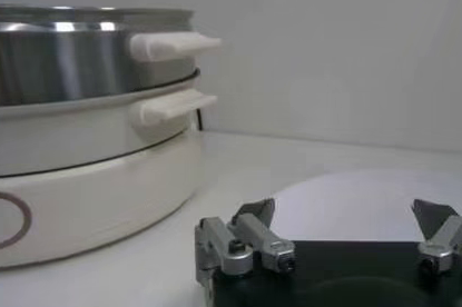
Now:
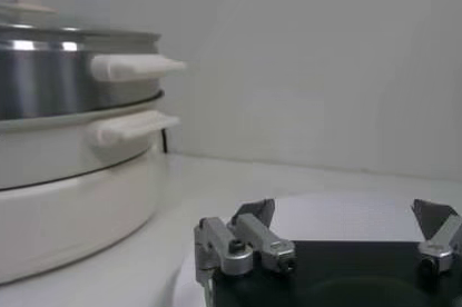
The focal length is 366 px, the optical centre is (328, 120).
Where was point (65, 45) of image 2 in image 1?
[102, 25]
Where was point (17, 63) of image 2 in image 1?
[59, 45]
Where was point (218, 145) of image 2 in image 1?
[252, 122]
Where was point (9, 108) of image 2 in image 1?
[55, 90]
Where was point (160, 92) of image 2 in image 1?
[197, 71]
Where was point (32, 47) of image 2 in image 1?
[73, 28]
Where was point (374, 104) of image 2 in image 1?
[411, 78]
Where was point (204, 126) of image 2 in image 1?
[237, 103]
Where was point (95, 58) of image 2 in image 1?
[133, 37]
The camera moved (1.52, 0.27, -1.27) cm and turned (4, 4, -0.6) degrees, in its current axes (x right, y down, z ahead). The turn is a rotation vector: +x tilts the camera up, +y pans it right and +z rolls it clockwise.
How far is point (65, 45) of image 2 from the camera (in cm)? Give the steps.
In image 1: (102, 25)
Lens distortion: small
With the camera's turn undone = (102, 25) rotated by (-4, -4, 0.6) degrees = (70, 46)
Shift in x = 70 - 65 = 5 px, too small to triangulate
Depth ~ 30.0 cm
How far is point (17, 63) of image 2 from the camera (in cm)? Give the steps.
In image 1: (59, 45)
Lens distortion: small
With the camera's turn undone = (59, 45) rotated by (-4, -4, 0.6) degrees = (22, 65)
Shift in x = 22 - 17 = 5 px, too small to triangulate
Depth ~ 27.9 cm
